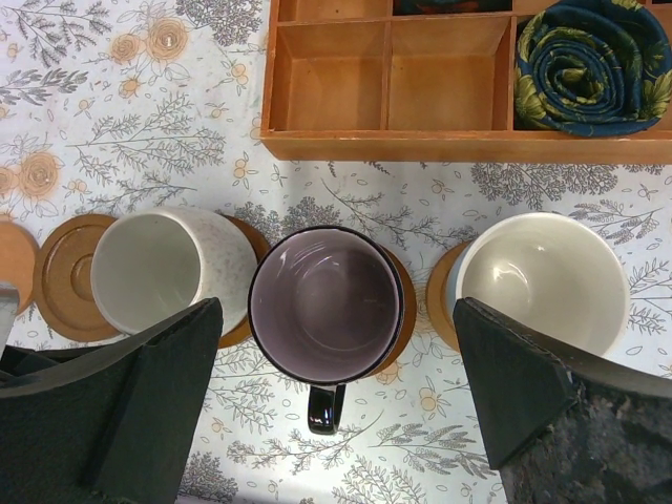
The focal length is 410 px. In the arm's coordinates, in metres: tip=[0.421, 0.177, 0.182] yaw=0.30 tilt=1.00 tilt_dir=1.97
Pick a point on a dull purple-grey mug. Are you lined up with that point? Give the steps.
Dull purple-grey mug: pixel (326, 307)
Spot straight below the gripper: (374, 306)
Offset right in the image ≈ -0.036 m
Offset up in the image ≈ -0.001 m
Image right, in the arm's axes = (cos(yaw), sin(yaw)) = (cos(0.30), sin(0.30)) = (0.955, 0.296)
Image up, in the arm's axes = (-sin(yaw), cos(yaw)) = (-0.296, 0.955)
Move = offset right * image right + offset up * image up = -0.036 * (0.955, 0.296) + (-0.001) * (-0.296, 0.955) = (-0.034, -0.012) m
New position = tip + move = (0.421, 0.177) + (-0.034, -0.012) = (0.387, 0.165) m
Distance to move = sqrt((-0.034)^2 + (-0.012)^2) = 0.036 m
Lined up (within 0.02 m)? 0.036 >= 0.02, so no
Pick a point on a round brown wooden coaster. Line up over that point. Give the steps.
Round brown wooden coaster: pixel (61, 275)
Spot straight below the gripper: (374, 306)
Offset right in the image ≈ -0.270 m
Offset up in the image ≈ 0.025 m
Image right, in the arm's axes = (cos(yaw), sin(yaw)) = (cos(0.30), sin(0.30)) = (0.955, 0.296)
Image up, in the arm's axes = (-sin(yaw), cos(yaw)) = (-0.296, 0.955)
Move = offset right * image right + offset up * image up = -0.270 * (0.955, 0.296) + 0.025 * (-0.296, 0.955) = (-0.265, -0.056) m
New position = tip + move = (0.421, 0.177) + (-0.265, -0.056) = (0.156, 0.121) m
Distance to move = sqrt((-0.265)^2 + (-0.056)^2) = 0.271 m
Lined up to begin with (within 0.02 m)? 0.271 >= 0.02, so no
